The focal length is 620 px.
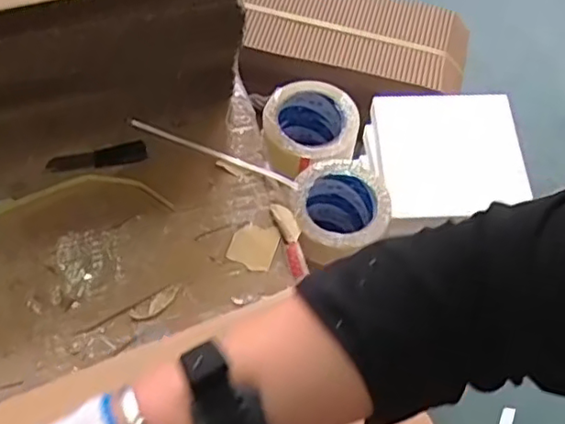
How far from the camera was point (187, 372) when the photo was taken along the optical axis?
0.314 meters

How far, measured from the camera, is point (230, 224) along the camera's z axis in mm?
627

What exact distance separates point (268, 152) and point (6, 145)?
26.9cm

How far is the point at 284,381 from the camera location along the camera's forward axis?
31.7cm

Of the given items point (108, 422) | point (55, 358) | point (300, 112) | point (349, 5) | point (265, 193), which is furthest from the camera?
point (349, 5)

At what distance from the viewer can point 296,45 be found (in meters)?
1.055

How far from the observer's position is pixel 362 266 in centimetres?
32.5

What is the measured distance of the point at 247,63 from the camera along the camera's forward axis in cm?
96.8

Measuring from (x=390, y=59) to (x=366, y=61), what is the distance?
0.138ft

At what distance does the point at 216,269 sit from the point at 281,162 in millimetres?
170

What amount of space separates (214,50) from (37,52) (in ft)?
0.514

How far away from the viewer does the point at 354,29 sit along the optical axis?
100.2 centimetres

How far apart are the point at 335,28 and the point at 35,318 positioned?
66.3cm

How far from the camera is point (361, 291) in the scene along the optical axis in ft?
1.031

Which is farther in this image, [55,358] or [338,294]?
[55,358]

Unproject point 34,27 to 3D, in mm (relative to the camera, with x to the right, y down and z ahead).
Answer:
(-200, -148, 509)

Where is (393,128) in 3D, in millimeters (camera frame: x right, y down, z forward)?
(151, -113, 847)

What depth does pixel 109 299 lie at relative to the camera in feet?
1.870

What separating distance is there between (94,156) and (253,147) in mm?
166

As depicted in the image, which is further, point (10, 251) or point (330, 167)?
point (330, 167)

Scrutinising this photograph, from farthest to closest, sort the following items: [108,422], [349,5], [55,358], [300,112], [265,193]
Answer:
[349,5] > [300,112] > [265,193] > [55,358] > [108,422]

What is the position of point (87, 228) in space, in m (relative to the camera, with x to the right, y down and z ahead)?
(-0.192, 0.016, 0.611)
